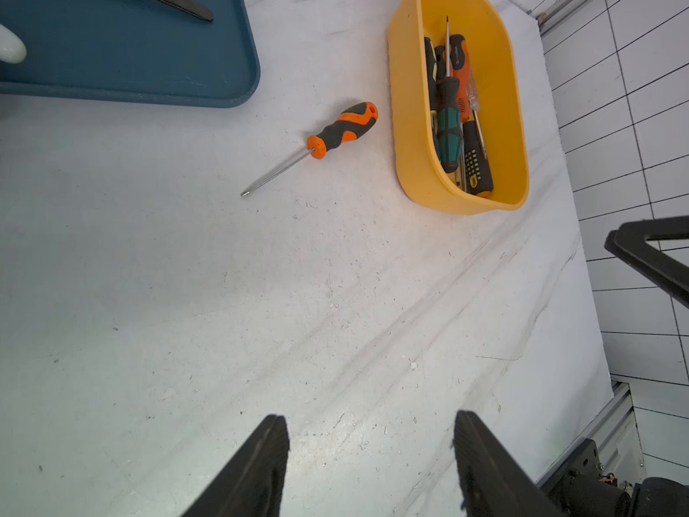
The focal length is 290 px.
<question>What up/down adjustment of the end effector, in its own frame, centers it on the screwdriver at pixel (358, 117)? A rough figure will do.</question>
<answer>8 centimeters up.</answer>
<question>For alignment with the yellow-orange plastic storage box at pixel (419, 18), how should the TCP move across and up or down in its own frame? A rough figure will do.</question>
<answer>5 centimeters to the right, then 15 centimeters up.</answer>
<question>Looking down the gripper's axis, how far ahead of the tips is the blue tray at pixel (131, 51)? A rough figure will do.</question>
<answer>Approximately 17 centimeters.</answer>
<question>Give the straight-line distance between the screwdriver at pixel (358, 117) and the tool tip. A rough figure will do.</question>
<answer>Approximately 24 centimeters.</answer>
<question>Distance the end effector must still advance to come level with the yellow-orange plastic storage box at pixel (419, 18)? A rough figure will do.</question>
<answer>Approximately 27 centimeters.</answer>
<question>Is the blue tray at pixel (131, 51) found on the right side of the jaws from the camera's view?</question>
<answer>No.</answer>
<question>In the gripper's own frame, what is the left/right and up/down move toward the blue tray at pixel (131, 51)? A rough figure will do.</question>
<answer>15 centimeters to the left, then 12 centimeters up.</answer>
